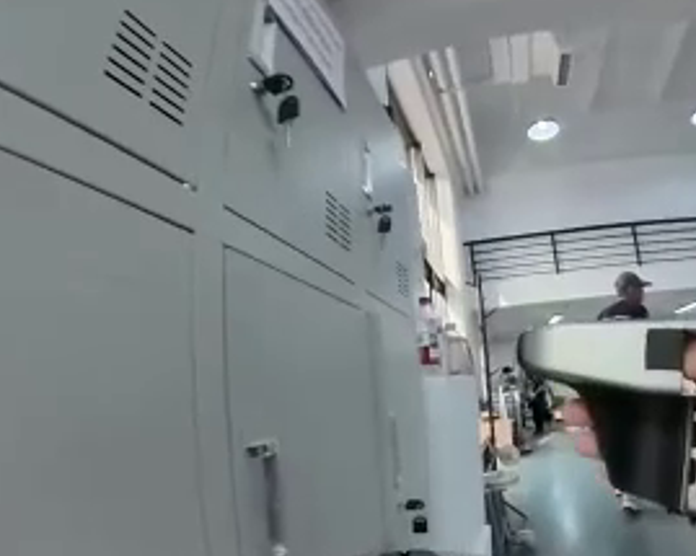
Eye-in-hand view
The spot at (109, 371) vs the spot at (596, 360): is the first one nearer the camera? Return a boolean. false
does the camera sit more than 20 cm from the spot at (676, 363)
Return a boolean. false
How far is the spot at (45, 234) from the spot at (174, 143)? 12.0 cm
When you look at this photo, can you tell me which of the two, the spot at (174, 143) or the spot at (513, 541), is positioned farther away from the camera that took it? the spot at (513, 541)
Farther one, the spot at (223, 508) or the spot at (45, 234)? the spot at (223, 508)
